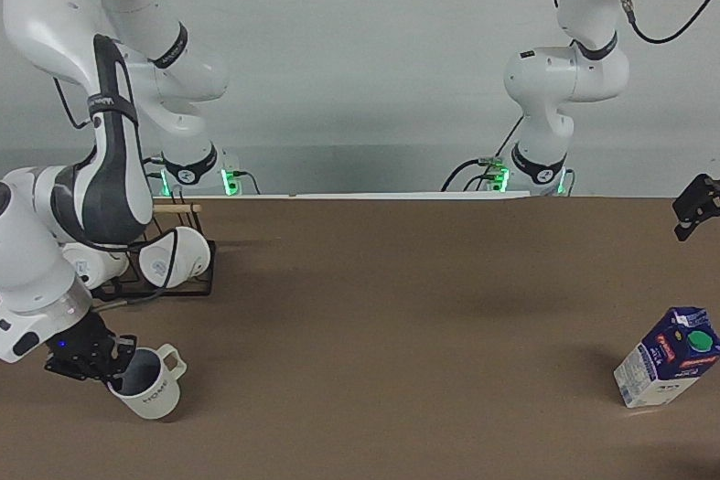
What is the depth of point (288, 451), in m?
0.902
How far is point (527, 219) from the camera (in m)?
1.211
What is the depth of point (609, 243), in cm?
117.2
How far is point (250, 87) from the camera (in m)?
1.698
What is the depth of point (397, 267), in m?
1.135
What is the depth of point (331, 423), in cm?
93.2
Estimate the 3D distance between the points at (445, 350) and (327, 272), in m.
0.285
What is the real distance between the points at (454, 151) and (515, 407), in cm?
121.6
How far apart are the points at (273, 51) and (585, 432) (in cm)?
132.5
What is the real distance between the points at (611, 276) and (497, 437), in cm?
43.7
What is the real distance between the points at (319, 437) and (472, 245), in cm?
52.0
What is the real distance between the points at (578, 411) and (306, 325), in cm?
50.1
